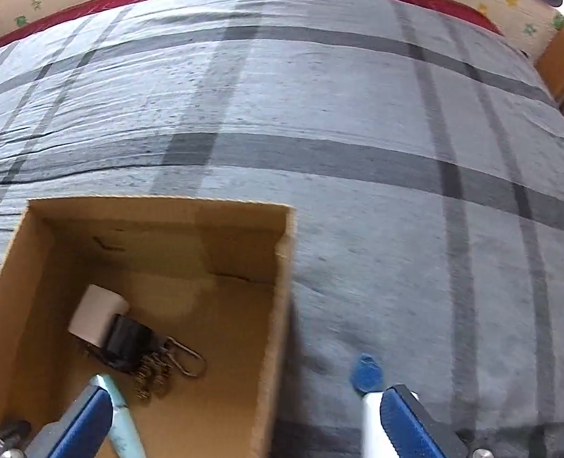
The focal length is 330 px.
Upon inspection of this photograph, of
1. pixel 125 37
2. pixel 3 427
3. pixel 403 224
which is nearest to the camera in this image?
pixel 3 427

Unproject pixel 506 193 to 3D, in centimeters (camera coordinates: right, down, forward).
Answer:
(29.2, -6.1, 35.2)

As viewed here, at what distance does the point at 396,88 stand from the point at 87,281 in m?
0.478

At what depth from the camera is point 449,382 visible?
0.242 metres

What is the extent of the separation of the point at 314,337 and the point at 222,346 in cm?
7.9

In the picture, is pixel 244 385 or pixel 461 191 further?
pixel 461 191

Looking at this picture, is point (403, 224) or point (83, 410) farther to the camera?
point (403, 224)

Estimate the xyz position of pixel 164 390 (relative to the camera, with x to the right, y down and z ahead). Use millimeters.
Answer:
(-98, 133, 237)

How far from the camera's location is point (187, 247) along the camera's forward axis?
0.807 feet

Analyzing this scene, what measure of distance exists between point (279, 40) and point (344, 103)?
0.195 m

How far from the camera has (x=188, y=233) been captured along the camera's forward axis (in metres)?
0.227

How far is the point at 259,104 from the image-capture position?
0.410m

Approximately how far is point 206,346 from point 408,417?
20.9cm

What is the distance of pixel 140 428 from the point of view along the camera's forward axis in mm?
218

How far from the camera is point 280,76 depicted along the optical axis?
1.458 feet

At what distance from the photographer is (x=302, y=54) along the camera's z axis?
0.475 metres

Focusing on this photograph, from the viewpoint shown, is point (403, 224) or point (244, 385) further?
point (403, 224)

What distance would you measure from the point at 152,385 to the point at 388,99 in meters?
0.451

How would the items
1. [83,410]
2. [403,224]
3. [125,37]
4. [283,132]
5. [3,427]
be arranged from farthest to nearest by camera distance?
[125,37] → [283,132] → [403,224] → [3,427] → [83,410]

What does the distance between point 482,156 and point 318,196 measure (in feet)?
0.826

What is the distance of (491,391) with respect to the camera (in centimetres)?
23.3

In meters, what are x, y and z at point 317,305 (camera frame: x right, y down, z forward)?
(0.032, 0.066, 0.279)

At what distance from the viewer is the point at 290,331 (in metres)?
0.267
